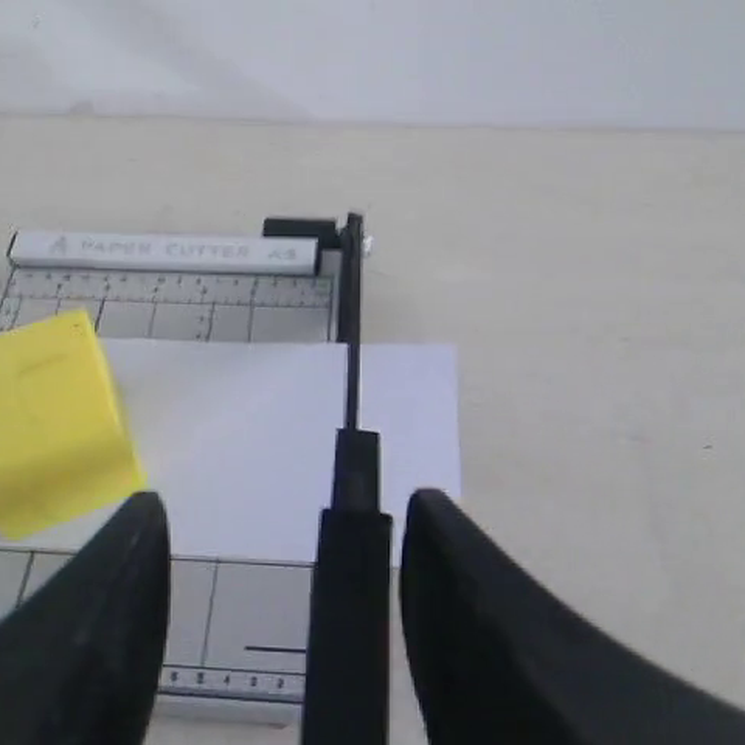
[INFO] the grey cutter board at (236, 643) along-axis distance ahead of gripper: 13.5 cm
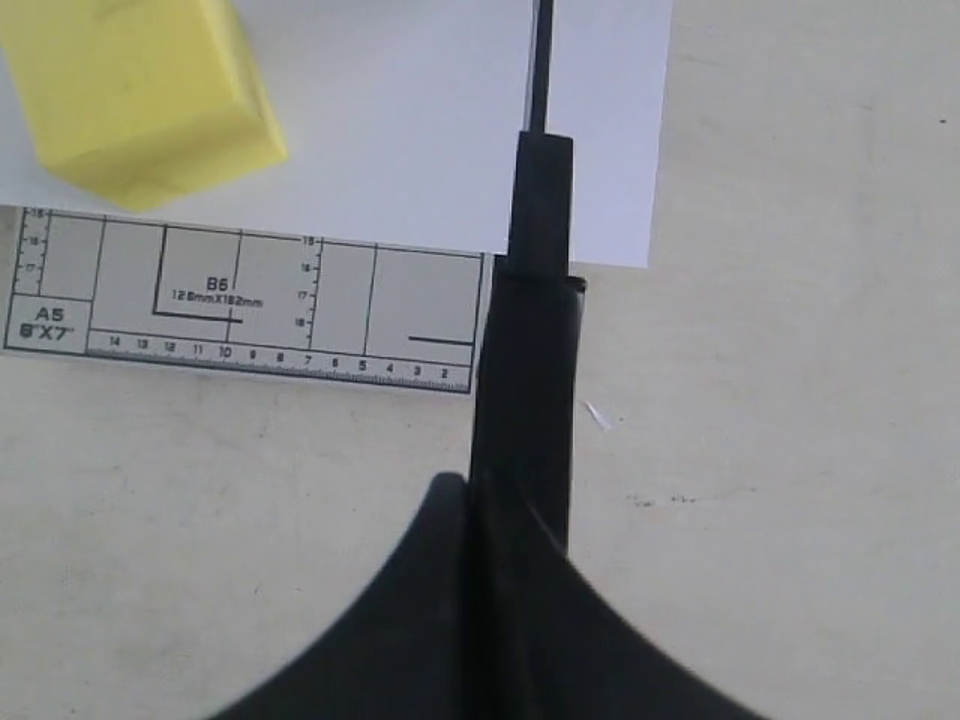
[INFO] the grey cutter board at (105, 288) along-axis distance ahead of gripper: 16.1 cm
